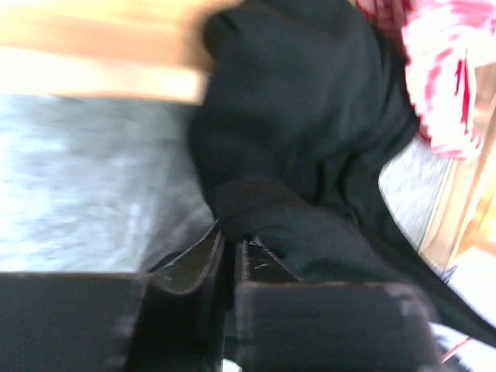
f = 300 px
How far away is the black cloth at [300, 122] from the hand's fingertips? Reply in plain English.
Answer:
From the fingertips, the distance to the black cloth at [300, 122] comes to 0.082 meters.
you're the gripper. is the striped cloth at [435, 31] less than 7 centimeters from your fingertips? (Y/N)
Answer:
N
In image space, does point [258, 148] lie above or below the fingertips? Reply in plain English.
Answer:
Point [258, 148] appears above the fingertips in the photo.
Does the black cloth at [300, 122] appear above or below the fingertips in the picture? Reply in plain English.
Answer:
In the picture, the black cloth at [300, 122] is above the fingertips.
